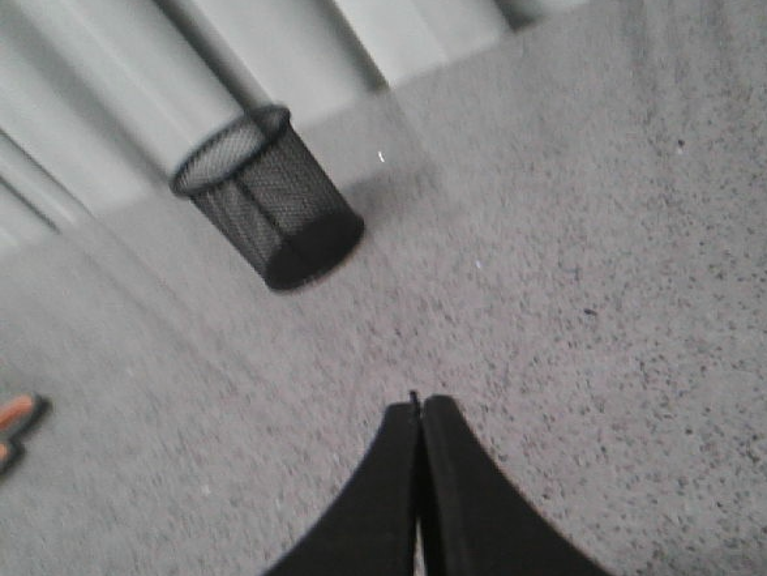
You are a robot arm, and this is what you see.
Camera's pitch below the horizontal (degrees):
33 deg
